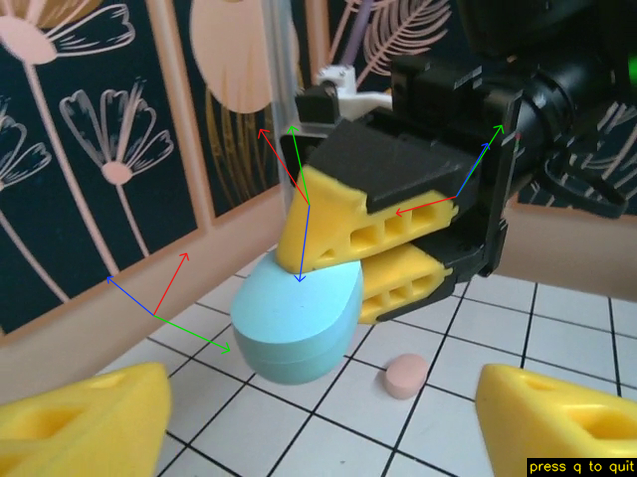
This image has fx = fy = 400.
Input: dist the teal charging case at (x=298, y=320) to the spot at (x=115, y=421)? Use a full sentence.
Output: The teal charging case at (x=298, y=320) and the spot at (x=115, y=421) sit about 60 mm from each other.
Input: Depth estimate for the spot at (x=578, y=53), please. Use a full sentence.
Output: From the lens, the spot at (x=578, y=53) is about 193 mm away.
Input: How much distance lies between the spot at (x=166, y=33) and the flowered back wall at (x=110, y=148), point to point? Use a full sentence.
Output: distance from the spot at (x=166, y=33) to the flowered back wall at (x=110, y=148) is roughly 191 mm
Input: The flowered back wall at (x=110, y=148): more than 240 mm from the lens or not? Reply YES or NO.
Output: YES
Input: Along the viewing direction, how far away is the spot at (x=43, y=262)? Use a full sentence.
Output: The distance between the lens and the spot at (x=43, y=262) is 469 mm.
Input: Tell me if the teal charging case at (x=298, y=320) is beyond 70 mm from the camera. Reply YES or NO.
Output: YES
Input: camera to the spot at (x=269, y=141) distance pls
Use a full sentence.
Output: In camera coordinates, the spot at (x=269, y=141) has a depth of 809 mm.
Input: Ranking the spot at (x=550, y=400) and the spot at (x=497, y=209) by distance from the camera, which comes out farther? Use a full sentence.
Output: In terms of distance to the camera, between the spot at (x=550, y=400) and the spot at (x=497, y=209) the larger belongs to the spot at (x=497, y=209).
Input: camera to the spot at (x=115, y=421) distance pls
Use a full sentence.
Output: From where the picture was taken, the spot at (x=115, y=421) is about 71 mm away.
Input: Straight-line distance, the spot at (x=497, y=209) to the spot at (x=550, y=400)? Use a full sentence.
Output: Between the spot at (x=497, y=209) and the spot at (x=550, y=400), the distance is 97 mm.
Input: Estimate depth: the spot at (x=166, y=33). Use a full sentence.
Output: The spot at (x=166, y=33) lies at roughly 564 mm from the camera.
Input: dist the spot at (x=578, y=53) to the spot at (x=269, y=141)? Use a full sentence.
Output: The direct distance between the spot at (x=578, y=53) and the spot at (x=269, y=141) works out to 666 mm.
